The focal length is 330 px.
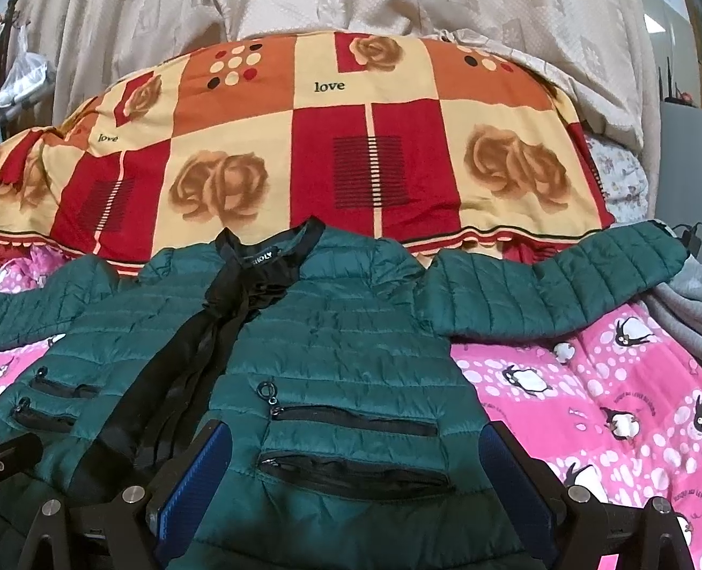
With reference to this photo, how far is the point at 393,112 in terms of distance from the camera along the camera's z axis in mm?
541

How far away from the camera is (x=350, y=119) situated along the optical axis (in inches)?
21.49

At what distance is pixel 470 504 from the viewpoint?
0.465 feet

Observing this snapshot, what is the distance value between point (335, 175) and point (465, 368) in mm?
376

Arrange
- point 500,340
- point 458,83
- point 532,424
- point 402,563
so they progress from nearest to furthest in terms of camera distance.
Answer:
1. point 402,563
2. point 532,424
3. point 500,340
4. point 458,83

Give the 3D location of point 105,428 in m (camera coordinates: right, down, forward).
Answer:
(-0.168, 0.089, 0.162)

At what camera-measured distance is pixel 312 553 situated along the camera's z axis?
0.12m

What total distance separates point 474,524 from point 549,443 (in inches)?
5.04

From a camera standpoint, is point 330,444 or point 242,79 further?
point 242,79

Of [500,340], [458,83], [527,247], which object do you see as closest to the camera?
[500,340]

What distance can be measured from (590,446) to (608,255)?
282 millimetres

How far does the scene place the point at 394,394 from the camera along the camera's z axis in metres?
0.23

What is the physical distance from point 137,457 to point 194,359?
0.10m

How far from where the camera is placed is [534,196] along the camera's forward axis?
48.1cm

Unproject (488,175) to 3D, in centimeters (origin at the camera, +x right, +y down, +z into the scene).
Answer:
(23.3, -19.6, 51.6)

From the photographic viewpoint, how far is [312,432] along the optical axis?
0.635 ft

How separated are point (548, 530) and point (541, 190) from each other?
559 millimetres

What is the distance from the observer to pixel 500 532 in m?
0.12

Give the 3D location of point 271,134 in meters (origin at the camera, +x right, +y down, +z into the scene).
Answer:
(-0.142, -0.281, 0.552)

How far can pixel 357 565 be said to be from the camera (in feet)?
0.37

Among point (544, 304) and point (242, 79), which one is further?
point (242, 79)

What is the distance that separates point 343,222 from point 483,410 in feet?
1.25

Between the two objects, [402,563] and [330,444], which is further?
[330,444]
